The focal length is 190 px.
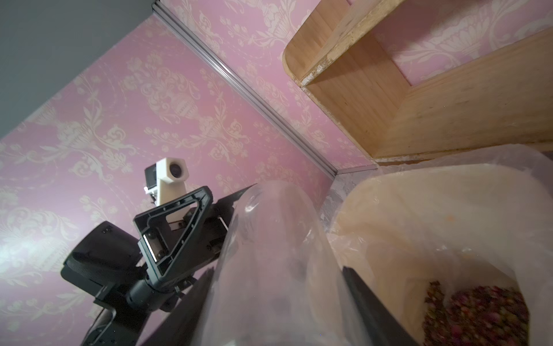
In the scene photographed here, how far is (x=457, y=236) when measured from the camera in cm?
28.8

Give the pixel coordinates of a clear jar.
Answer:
[278,239]

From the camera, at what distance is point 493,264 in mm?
284

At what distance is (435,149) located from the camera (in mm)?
301

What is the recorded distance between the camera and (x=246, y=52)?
2.184 feet

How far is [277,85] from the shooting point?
70.8cm

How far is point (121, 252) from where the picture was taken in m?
0.239

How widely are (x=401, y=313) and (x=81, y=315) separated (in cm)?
83.0

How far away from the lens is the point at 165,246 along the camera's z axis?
0.186 meters

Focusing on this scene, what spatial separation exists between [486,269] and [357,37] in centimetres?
37.3

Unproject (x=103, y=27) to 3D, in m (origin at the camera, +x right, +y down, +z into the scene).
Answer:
(-0.586, -0.447, 0.652)

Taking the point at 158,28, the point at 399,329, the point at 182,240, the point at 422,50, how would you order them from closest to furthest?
the point at 399,329, the point at 182,240, the point at 422,50, the point at 158,28

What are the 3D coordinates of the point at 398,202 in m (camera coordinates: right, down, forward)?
(0.184, 0.046, 0.293)

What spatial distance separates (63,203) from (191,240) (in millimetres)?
676

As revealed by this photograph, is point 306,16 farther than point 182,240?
Yes

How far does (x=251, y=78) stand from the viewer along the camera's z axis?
0.758 meters

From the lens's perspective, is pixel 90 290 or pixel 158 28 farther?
pixel 158 28

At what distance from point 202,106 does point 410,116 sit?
2.202 ft
